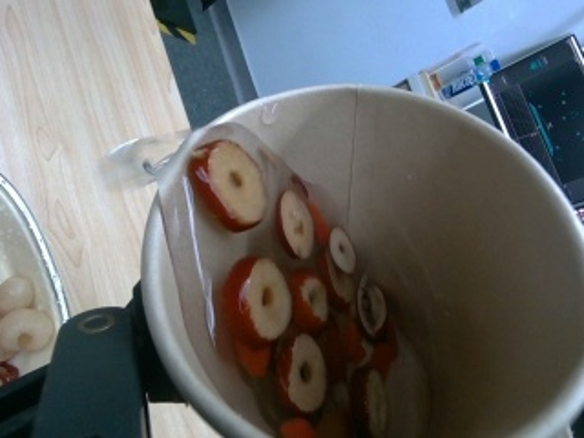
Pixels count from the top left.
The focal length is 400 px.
Q1. Find the distance between point column 369, row 39 and the camera. In m, please.
A1. roughly 1.39 m

Q2. depth from camera for point column 88, row 75
In m, please.
A2. roughly 0.42 m

Q3. In three-dimensional space, how far apart are point column 303, row 70 and point column 369, row 39? In m, please.
A3. roughly 0.28 m

